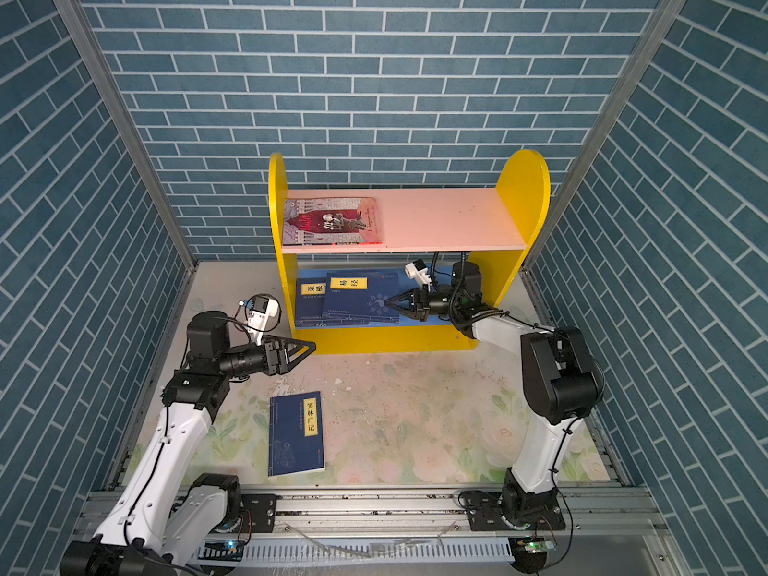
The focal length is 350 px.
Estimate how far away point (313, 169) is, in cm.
101.7
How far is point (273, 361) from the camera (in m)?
0.632
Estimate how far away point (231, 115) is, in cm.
90.3
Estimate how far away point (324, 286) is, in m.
0.921
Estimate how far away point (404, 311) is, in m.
0.846
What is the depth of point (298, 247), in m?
0.700
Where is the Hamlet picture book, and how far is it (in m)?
(318, 221), 0.738 m
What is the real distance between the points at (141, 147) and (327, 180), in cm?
50.8
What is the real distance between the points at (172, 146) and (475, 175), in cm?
85.5
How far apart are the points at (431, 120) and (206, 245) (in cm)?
83.5
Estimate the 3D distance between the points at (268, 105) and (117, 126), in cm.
38.7
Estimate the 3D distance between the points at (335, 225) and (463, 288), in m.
0.318
